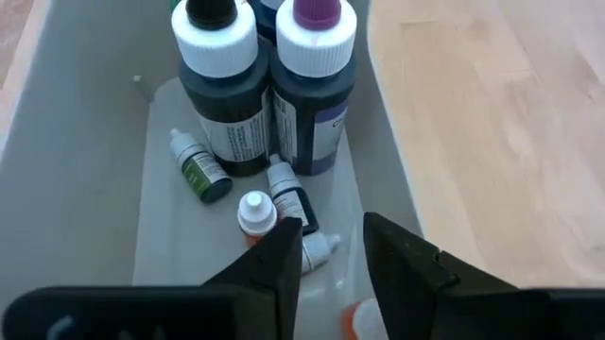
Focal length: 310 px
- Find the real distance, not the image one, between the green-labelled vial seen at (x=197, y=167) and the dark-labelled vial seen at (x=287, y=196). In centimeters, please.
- Roughly 5.1 centimeters.
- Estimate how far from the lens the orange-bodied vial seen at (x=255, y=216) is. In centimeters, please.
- Roughly 12.8 centimeters.
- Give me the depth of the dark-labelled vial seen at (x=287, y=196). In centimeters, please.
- Roughly 15.7 centimeters.
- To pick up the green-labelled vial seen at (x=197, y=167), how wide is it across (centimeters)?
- Roughly 1.8 centimeters.
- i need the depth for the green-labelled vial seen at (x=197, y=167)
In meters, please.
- Roughly 0.164 meters.
